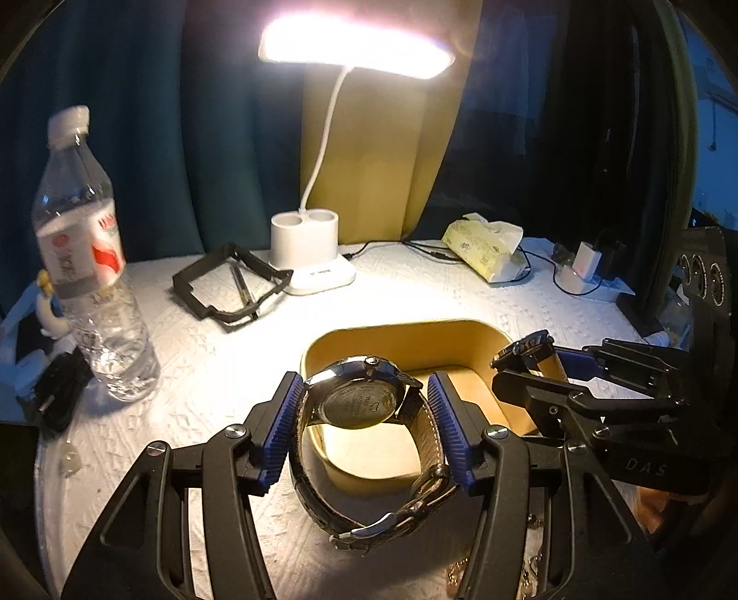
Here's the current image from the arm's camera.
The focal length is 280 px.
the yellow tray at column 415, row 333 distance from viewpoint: 21.8 cm
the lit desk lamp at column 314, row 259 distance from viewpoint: 36.0 cm
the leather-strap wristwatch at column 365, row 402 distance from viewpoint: 11.3 cm
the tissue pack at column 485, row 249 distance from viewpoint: 38.2 cm
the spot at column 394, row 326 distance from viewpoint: 21.0 cm
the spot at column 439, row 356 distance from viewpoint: 23.5 cm
